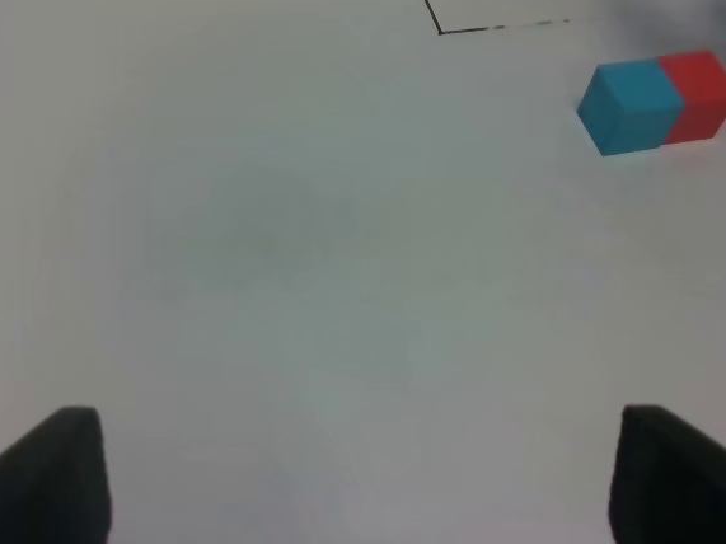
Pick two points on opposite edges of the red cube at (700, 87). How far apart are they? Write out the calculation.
Actual size ~ 5.2 cm
Opposite edges: (698, 52), (704, 139)
Apparent size = sqrt((704 - 698)**2 + (139 - 52)**2) = 87 px
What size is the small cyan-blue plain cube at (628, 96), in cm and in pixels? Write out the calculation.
Actual size ~ 5.3 cm
Opposite edges: (623, 63), (637, 150)
Apparent size = sqrt((637 - 623)**2 + (150 - 63)**2) = 88 px
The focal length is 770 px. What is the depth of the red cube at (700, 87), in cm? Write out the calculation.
Distance = focal length * actual size / apparent size = 770 * 5.2 / 87 = 46.0 cm
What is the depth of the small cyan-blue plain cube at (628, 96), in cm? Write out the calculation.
Distance = focal length * actual size / apparent size = 770 * 5.3 / 88 = 46.4 cm
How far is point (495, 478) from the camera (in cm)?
34.5
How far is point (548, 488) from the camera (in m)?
0.343
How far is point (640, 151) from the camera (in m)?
0.472
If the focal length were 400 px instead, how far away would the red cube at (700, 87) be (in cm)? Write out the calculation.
Distance = focal length * actual size / apparent size = 400 * 5.2 / 87 = 23.9 cm
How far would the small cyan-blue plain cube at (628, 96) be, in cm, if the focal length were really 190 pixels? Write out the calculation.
Distance = focal length * actual size / apparent size = 190 * 5.3 / 88 = 11.4 cm
